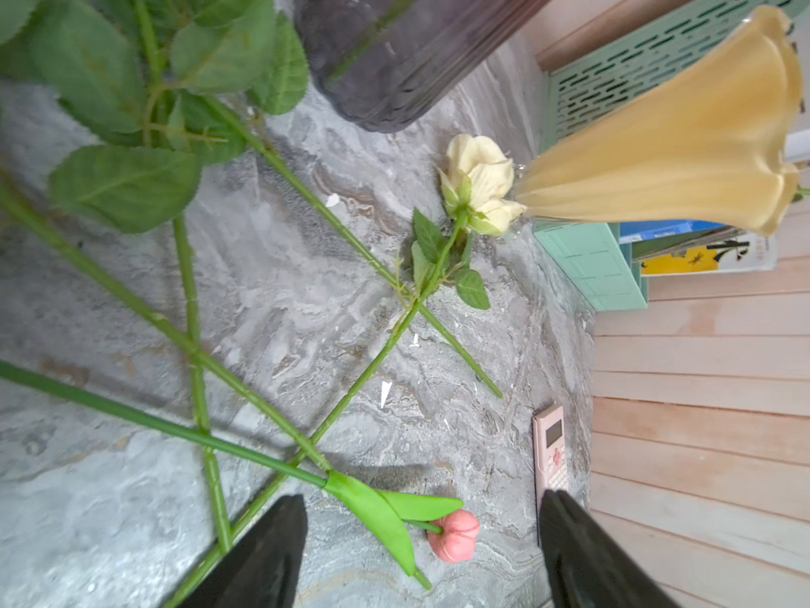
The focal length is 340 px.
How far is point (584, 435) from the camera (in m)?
0.593
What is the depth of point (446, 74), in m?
0.200
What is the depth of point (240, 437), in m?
0.176
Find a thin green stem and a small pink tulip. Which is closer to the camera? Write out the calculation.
Thin green stem: pixel (92, 402), depth ≈ 12.6 cm
Small pink tulip: pixel (453, 545), depth ≈ 25.9 cm
Compare the depths: 12.6 < 25.9
Closer: thin green stem
